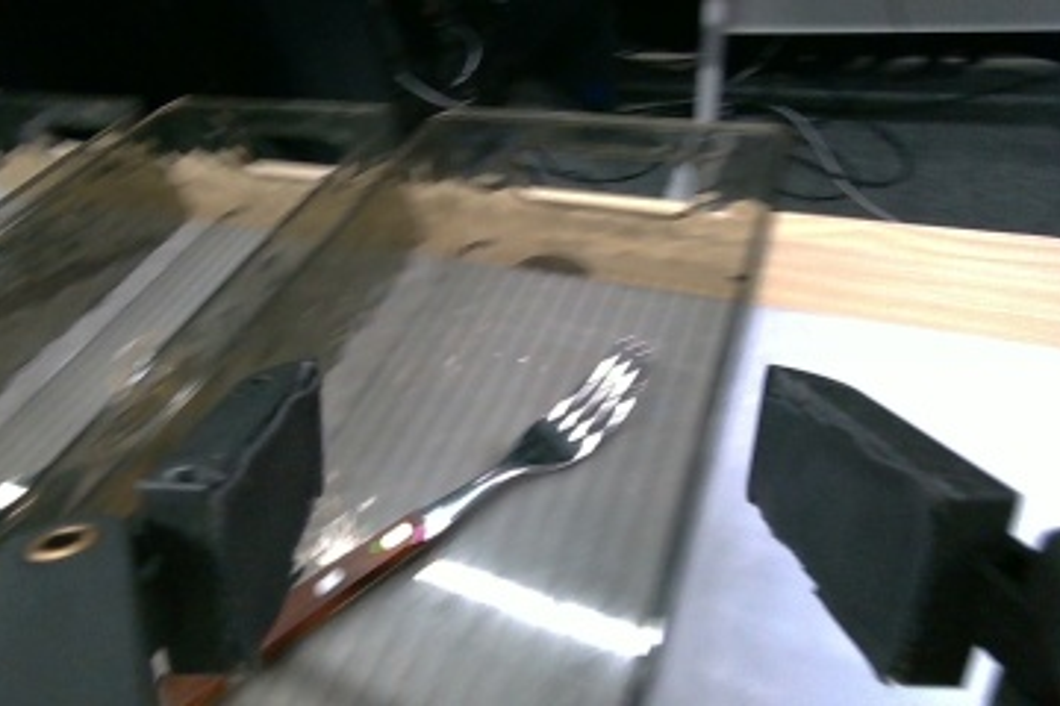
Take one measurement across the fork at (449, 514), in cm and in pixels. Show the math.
True size ≈ 17.8 cm
Endpoints: (262, 656), (643, 369)
Size in the image = √((643 − 262)² + (656 − 369)²) = 477 px
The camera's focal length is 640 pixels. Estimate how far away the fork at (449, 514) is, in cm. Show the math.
Depth = focal length × true size / size in the image = 640 × 17.8 / 477 = 23.9 cm
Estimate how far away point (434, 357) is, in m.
0.29
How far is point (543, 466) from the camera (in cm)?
24.3
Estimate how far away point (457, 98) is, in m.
1.53
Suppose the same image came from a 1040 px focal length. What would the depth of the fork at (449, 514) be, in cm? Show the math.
Depth = focal length × true size / size in the image = 1040 × 17.8 / 477 = 38.8 cm
